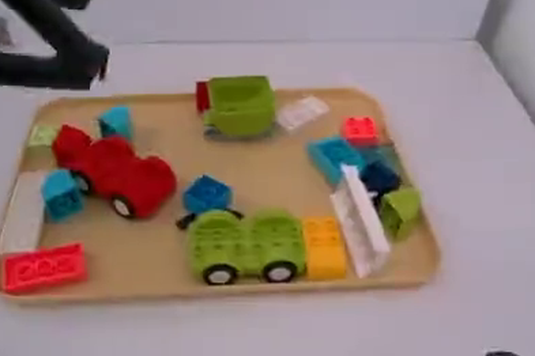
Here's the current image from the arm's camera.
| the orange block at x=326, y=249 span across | 3.4 cm |
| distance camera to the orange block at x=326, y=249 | 44.2 cm |
